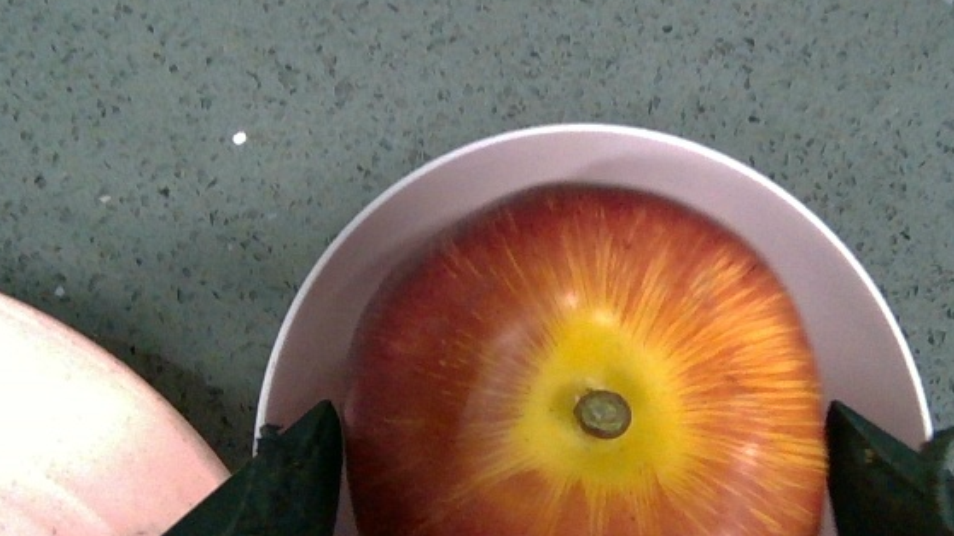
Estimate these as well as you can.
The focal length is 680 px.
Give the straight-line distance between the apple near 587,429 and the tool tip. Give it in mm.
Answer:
17 mm
